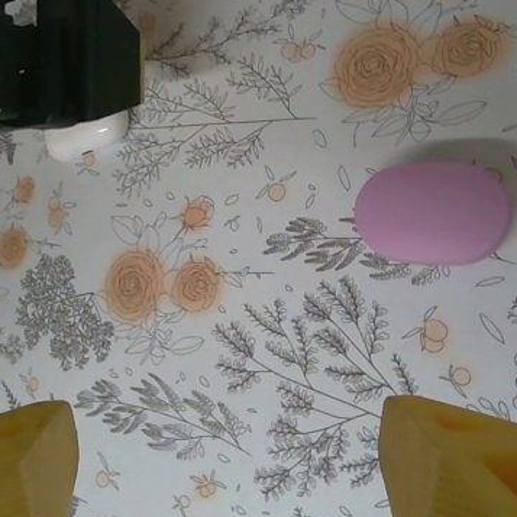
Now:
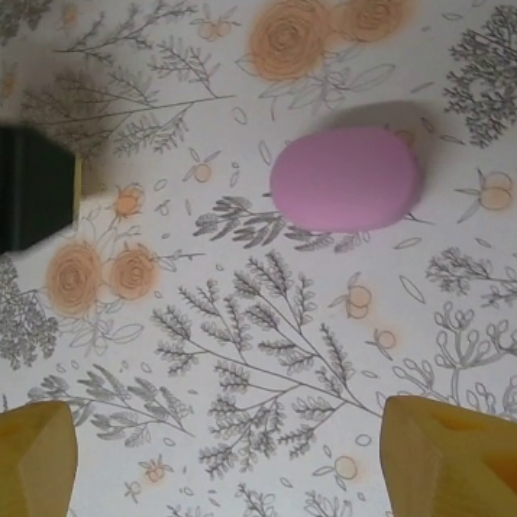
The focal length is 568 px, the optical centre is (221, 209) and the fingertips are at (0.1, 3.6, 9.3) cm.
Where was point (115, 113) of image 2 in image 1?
[188, 124]
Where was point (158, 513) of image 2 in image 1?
out of view
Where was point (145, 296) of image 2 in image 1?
[208, 309]
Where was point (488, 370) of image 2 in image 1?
out of view
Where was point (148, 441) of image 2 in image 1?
[201, 456]
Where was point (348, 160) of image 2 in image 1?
[439, 193]
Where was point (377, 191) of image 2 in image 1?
[462, 227]
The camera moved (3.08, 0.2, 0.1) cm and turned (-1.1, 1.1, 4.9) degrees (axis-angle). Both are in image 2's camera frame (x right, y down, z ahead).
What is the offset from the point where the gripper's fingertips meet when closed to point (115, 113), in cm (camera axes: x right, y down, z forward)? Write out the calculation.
In image 1: (188, 124)
Lens distortion: small
Without the rotation = (188, 124) rotated by (1.1, -1.1, -4.9) degrees = (169, 116)
Disparity in x = 169 − 115 = 54 px
Pixels from centre = 169 − 221 = -52 px
Depth = (focal length × move right − pixels from centre × move ahead) / disparity = (568 × 3.08 − (-52) × 0.1) / 54 = (1749.44 − (-5.2)) / 54 = 1754.64 / 54 = 32.5 cm
Right of the camera = (x − centre x) × depth / focal length = (115 − 221) × 32.5 / 568 = -6.1 cm
Down from the camera = (y − centre y) × depth / focal length = (113 − 209) × 32.5 / 568 = -5.5 cm
From the fingertips = (right, down, depth) − fingertips = (-6.1, -5.5, 32.5) − (0.1, 3.6, 9.3) = (-6.2, -9.1, 23.2) cm
If I closed now, would that point be between the fingertips? no
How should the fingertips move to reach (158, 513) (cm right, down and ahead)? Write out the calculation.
In image 1: out of view, so can't triangulate
Depth by eye ≈ 26.8 cm
Right of the camera ≈ -3.0 cm
Down from the camera ≈ 14.5 cm
From the fingertips = (right, down, depth) − fingertips = (-3.0, 14.5, 26.8) − (0.1, 3.6, 9.3) = (-3.1, 10.9, 17.5) cm
If I closed now, would that point be between the fingertips? no
